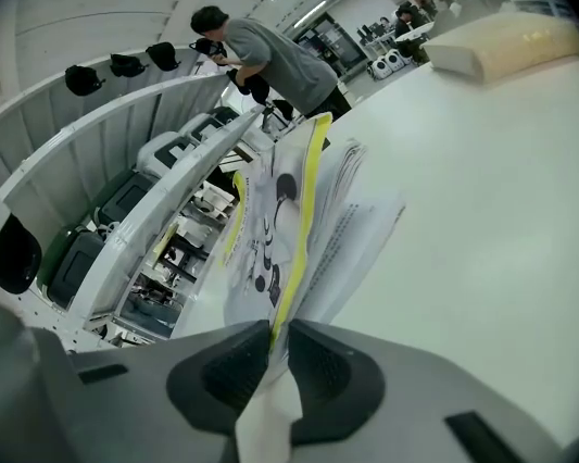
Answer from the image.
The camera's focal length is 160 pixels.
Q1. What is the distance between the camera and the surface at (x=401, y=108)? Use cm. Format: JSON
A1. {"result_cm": 17.8}

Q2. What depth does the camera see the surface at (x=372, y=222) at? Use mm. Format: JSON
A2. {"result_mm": 111}

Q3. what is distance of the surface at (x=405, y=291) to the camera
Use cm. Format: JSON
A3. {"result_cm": 7.8}

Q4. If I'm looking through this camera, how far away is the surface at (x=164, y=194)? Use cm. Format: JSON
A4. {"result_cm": 41.8}

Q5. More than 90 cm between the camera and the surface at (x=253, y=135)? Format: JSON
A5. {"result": true}

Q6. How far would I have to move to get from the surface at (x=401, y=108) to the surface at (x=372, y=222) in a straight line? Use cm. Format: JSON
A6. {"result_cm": 20.7}

